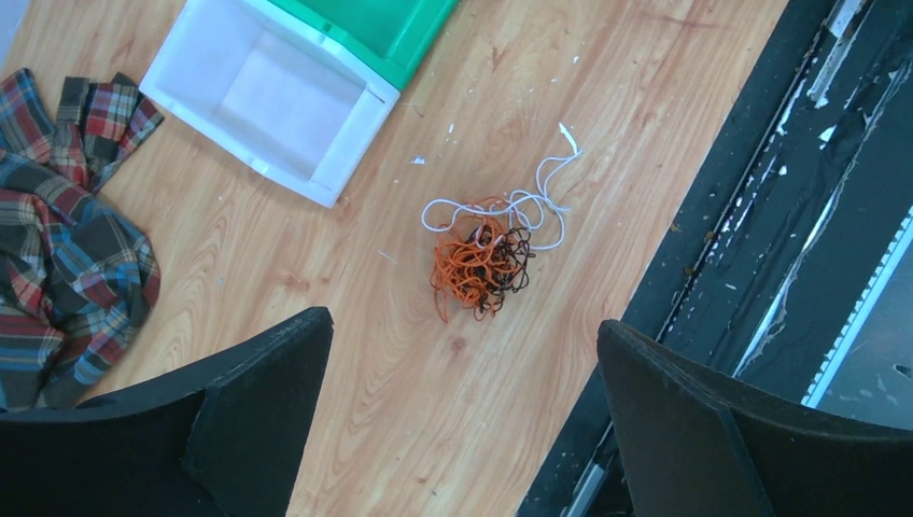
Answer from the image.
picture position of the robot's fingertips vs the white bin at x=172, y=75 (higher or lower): lower
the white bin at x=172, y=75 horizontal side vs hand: left
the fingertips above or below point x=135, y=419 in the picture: above
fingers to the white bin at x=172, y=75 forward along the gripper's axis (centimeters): 29.3
